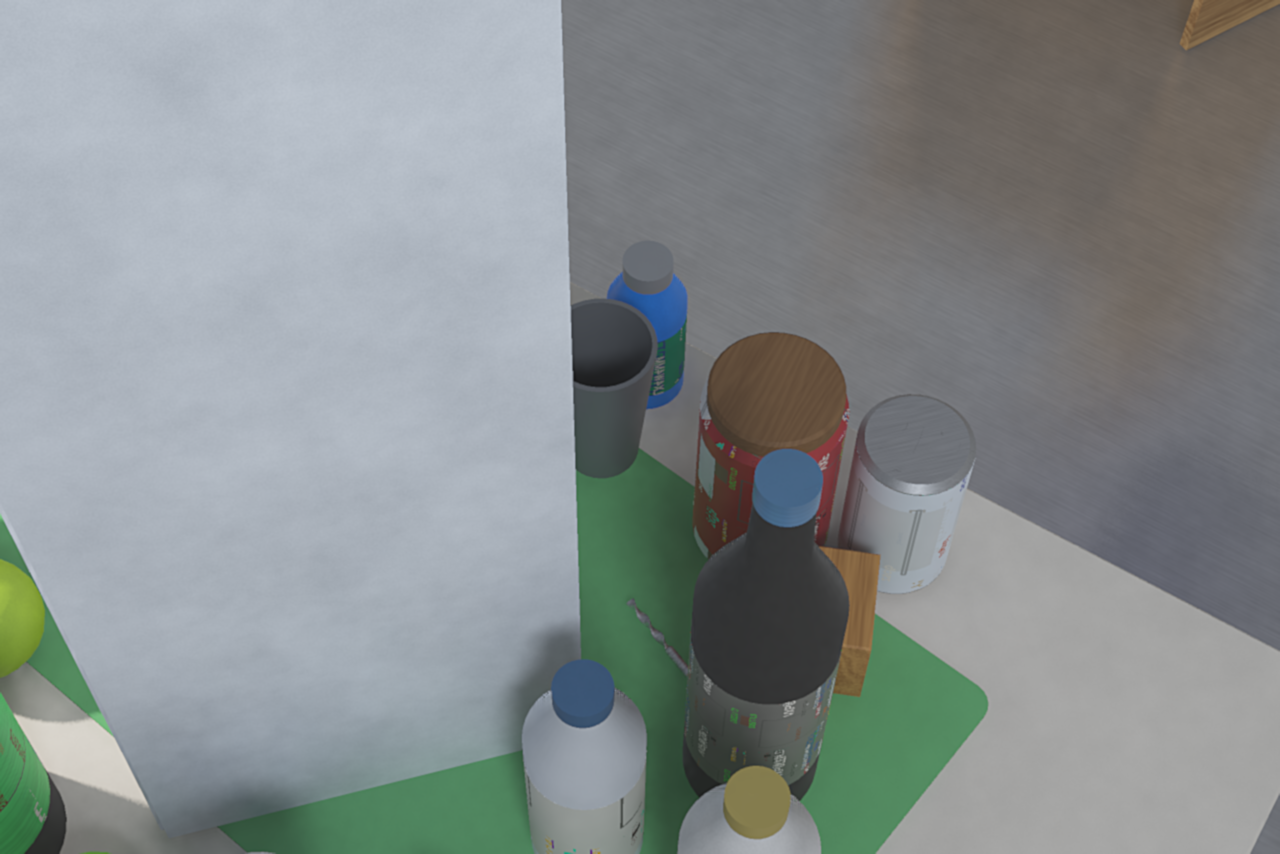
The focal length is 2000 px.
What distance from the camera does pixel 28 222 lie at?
2.194 feet

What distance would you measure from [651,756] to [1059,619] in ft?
0.843

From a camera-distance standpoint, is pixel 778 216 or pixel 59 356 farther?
pixel 778 216

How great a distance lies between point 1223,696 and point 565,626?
40.2 centimetres

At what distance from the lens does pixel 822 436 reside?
42.09 inches

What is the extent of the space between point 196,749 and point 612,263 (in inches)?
60.56

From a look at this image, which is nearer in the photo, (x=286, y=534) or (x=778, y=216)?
(x=286, y=534)

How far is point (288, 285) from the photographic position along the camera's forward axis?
73.3 centimetres

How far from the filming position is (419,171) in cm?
70.1

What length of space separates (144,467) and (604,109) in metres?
1.893

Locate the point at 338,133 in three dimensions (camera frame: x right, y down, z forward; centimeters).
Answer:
(-10.1, -9.9, 67.4)

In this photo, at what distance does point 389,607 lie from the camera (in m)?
0.952

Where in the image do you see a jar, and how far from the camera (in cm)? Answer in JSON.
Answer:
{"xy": [760, 419], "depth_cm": 107.0}

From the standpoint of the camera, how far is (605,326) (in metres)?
1.180

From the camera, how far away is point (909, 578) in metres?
1.168

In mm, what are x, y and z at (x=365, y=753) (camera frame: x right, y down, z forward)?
(-148, 176, 1077)

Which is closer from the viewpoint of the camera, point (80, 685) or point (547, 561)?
point (547, 561)

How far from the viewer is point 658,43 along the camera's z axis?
2704 millimetres
